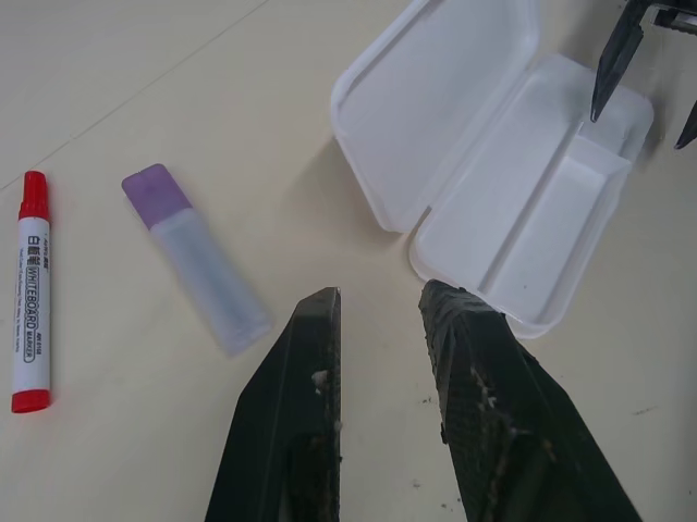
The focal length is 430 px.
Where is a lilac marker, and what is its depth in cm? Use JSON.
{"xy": [223, 298], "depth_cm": 21.1}
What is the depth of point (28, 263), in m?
0.21
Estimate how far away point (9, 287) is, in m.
0.22
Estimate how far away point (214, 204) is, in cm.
24.7
